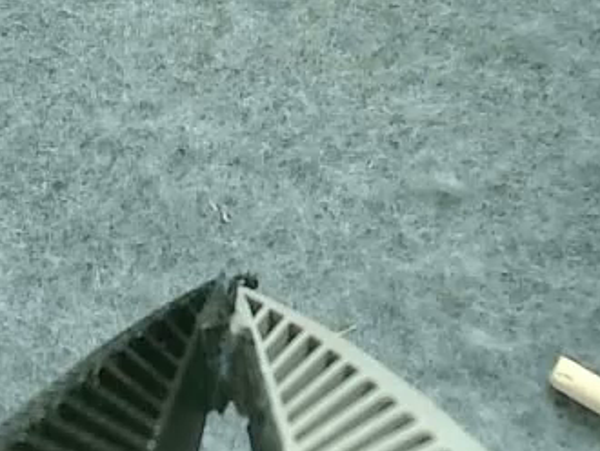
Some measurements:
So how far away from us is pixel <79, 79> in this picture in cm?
18.1 cm
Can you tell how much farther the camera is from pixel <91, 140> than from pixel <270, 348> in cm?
7.1 cm
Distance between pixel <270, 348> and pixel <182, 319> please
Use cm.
1.6 cm
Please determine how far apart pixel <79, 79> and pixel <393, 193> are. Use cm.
7.5 cm
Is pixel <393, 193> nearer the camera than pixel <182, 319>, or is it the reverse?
Pixel <182, 319>
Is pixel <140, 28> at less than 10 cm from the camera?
No
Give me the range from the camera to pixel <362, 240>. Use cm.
16.3 cm
